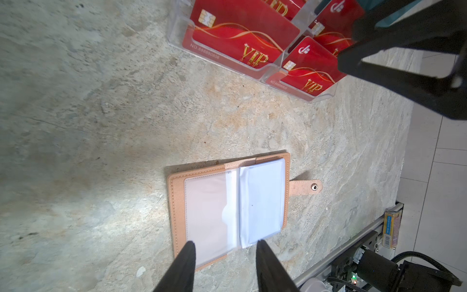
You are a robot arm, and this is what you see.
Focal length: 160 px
Q: Suppose the red card at <310, 64> gets flicked horizontally so it leaves the picture as soon as possible. Does it go left or right?
A: Right
Q: Would the centre of the photo get closer to the red card at <310, 64> if the red card at <310, 64> were nudged slightly rightward?
A: No
